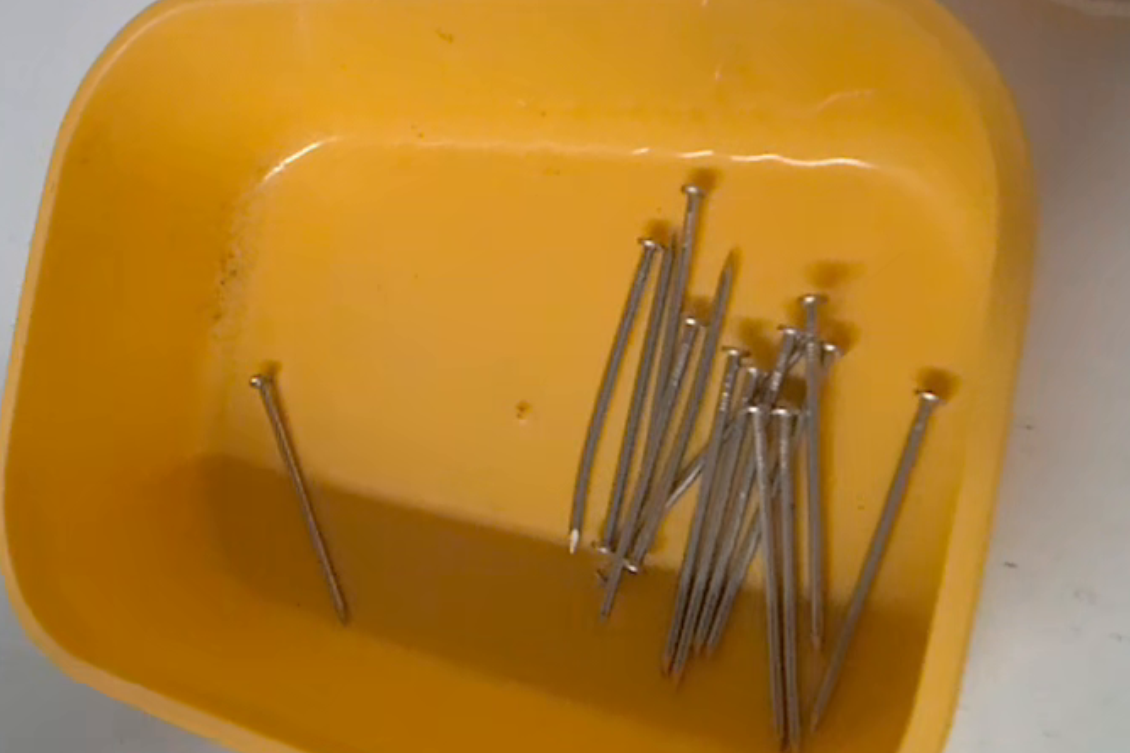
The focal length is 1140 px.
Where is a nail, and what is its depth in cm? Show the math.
Location: (261, 379)
Edges: (259, 373), (342, 623)
Span in the image = sqrt((342 - 259)^2 + (623 - 373)^2) = 263 px
Actual span ≈ 7.3 cm
Distance from the camera = focal length * actual span / span in the image = 1140 * 7.3 / 263 = 31.6 cm
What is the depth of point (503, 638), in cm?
29.4
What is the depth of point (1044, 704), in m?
0.234
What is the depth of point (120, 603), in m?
0.310
